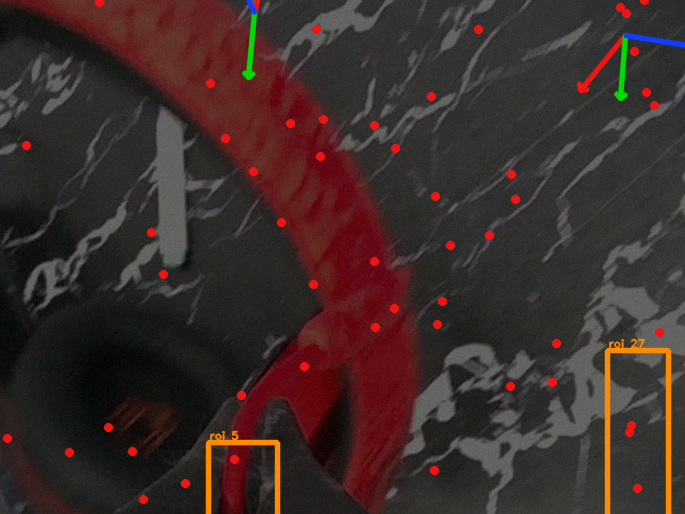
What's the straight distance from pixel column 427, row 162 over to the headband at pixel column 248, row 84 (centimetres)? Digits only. 19.8
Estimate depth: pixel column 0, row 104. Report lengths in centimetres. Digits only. 51.5
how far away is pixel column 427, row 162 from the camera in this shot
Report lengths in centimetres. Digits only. 35.8
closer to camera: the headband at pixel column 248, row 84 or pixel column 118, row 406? headband at pixel column 248, row 84
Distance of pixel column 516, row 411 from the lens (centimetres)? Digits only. 31.4
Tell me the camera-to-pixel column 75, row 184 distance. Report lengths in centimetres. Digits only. 46.4
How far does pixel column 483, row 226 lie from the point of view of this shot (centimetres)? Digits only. 33.9
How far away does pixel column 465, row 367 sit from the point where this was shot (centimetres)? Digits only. 32.8
